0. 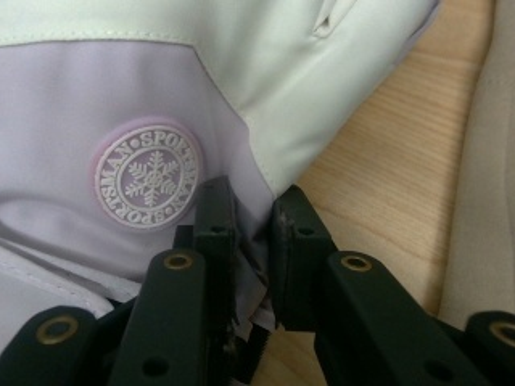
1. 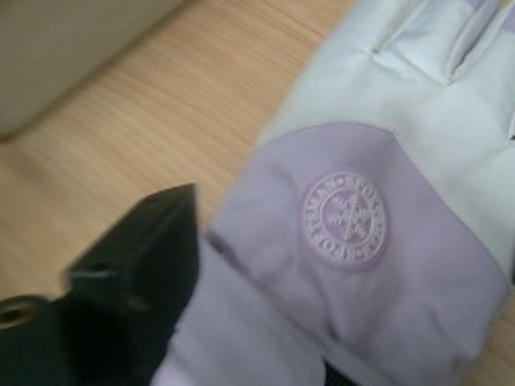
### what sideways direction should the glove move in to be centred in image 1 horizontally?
Left.

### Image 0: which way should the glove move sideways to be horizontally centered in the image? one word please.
Right.

